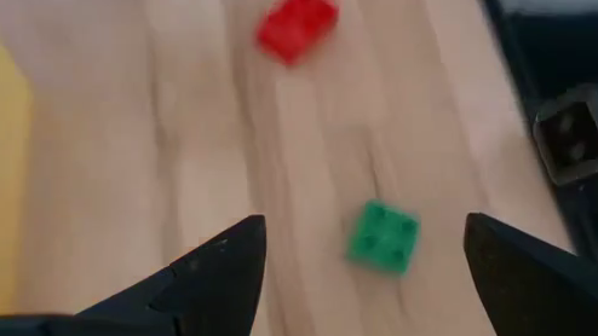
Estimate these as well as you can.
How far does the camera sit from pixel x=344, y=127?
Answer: That's 0.235 metres.
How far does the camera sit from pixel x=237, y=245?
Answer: That's 0.085 metres.
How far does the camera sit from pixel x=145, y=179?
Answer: That's 0.216 metres.
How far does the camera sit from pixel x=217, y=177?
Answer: That's 0.220 metres.
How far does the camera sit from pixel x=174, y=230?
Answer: That's 0.209 metres.
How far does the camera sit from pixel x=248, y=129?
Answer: That's 0.230 metres.
